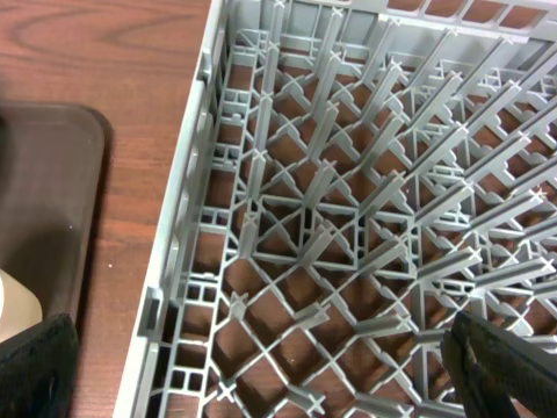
<question>What is the distance between the camera and the spot at column 159, row 271 in cm? A rough figure will do. Leave out the unit.</question>
<answer>23</answer>
<question>What is the distance between the camera and the spot at column 284, row 172 in cm? A rough figure will do. Leave out the unit.</question>
<answer>35</answer>
<question>What is the distance between the camera and the spot at column 176, row 258 in cm? A rough figure will do. Leave out the unit.</question>
<answer>27</answer>
<question>What is the distance between the camera and the spot at column 500, row 368 in cm? A rough figure will do. Leave out the unit.</question>
<answer>8</answer>
